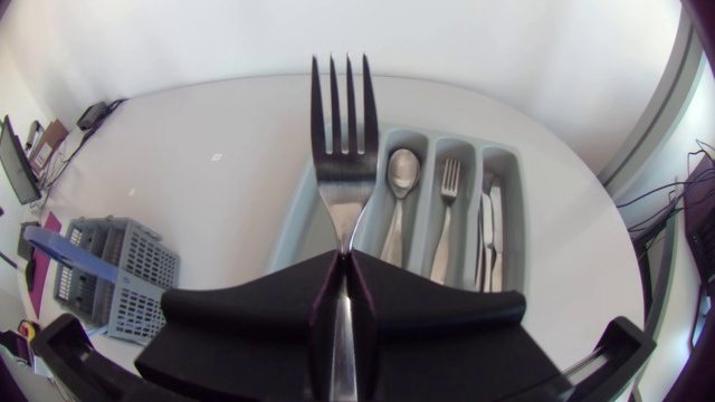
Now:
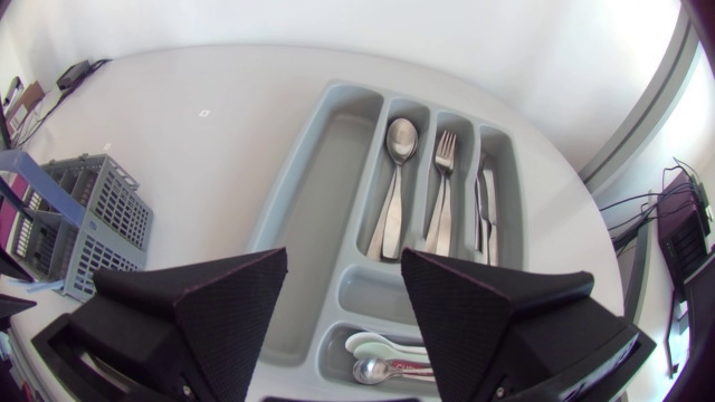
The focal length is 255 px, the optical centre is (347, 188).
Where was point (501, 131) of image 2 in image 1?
[505, 150]
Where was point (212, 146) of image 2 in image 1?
[226, 192]
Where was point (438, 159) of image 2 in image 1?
[443, 190]
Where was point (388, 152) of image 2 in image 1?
[389, 186]
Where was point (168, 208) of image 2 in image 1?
[191, 252]
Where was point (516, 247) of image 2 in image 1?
[519, 273]
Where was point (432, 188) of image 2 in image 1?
[436, 219]
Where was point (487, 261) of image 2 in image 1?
[489, 290]
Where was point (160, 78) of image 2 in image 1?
[173, 120]
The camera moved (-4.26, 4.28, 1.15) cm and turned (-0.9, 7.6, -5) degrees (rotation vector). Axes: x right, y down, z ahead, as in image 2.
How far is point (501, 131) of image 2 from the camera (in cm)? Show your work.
Same point in image 1: (505, 150)
Lens distortion: too large to triangulate
Estimated depth ≈ 31.7 cm
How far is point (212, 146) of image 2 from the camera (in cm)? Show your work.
Same point in image 1: (226, 192)
Lens distortion: too large to triangulate
Estimated depth ≈ 33.4 cm
